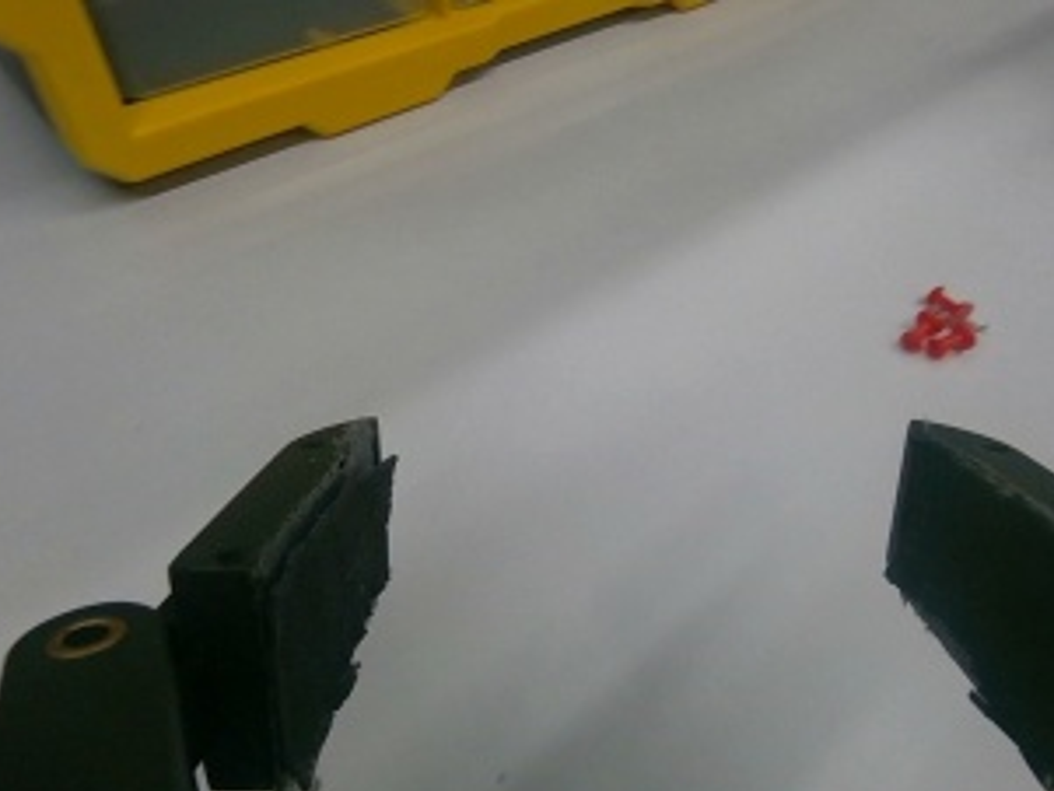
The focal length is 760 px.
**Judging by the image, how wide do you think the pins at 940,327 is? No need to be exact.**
Around 2 cm across.

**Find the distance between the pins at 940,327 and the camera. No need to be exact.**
I'd say 24 cm.

